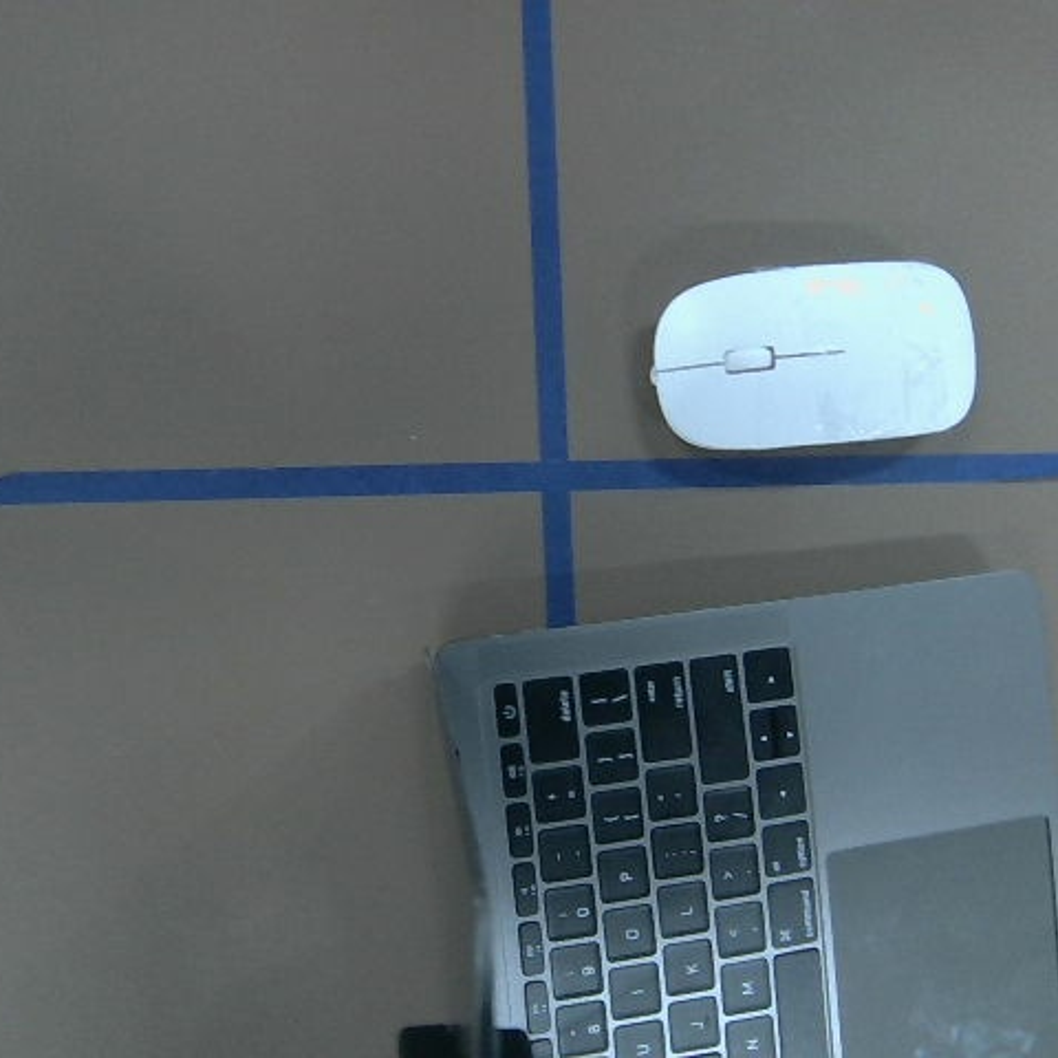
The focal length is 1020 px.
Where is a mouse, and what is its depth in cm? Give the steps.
Location: (810, 353)
Opposite edges: (652, 368), (975, 342)
Size in the image = √((975 − 652)² + (368 − 342)²) = 324 px
True size ≈ 11.0 cm
Depth = focal length × true size / size in the image = 1020 × 11.0 / 324 = 34.6 cm
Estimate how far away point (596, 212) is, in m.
0.345
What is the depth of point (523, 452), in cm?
34.1
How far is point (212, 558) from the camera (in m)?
0.326
